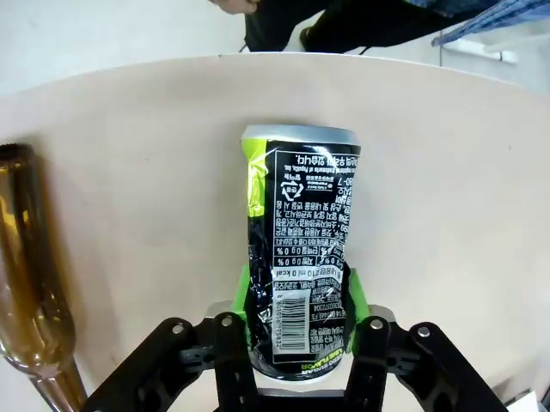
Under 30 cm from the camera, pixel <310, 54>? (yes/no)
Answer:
yes
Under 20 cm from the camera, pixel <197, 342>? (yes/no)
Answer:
yes
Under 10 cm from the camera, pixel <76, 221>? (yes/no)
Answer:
no
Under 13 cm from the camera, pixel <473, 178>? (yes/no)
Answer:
no
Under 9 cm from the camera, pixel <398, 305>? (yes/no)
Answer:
no
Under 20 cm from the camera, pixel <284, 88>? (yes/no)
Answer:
yes
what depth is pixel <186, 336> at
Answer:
10.0 cm
